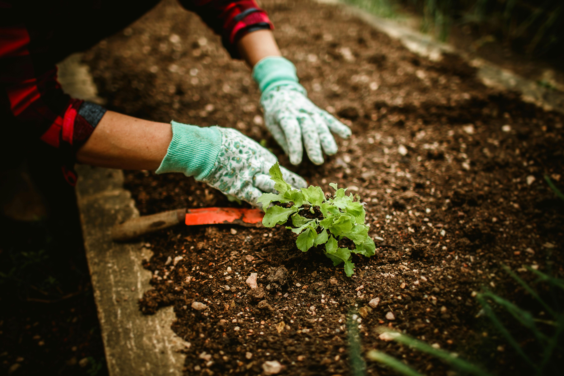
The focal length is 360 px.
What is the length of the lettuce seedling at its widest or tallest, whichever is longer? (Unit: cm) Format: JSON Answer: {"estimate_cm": 15.6}
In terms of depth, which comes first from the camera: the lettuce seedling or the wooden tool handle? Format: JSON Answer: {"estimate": "lettuce seedling"}
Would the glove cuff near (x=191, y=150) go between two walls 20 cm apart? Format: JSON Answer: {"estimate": true}
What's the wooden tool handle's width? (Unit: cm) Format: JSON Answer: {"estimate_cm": 2.7}
